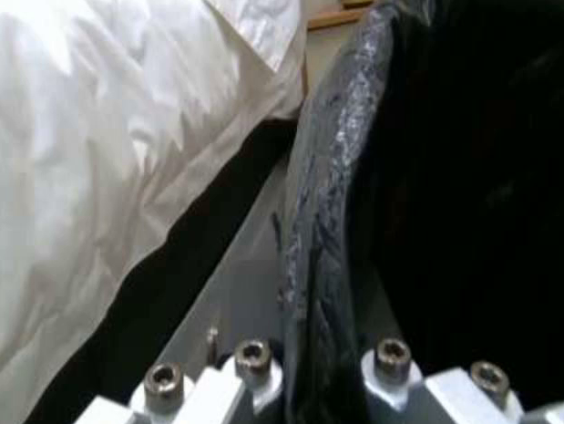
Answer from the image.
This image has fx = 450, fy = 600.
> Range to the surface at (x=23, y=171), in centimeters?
Approximately 30.1 centimeters.
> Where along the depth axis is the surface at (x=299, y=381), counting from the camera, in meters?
Approximately 0.090 meters.
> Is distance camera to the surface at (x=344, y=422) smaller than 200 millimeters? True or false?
True.
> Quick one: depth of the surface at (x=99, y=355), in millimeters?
Approximately 444 millimeters.
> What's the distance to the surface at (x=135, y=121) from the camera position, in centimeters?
Approximately 43.6 centimeters.
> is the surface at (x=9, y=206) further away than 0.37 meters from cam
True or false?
False.
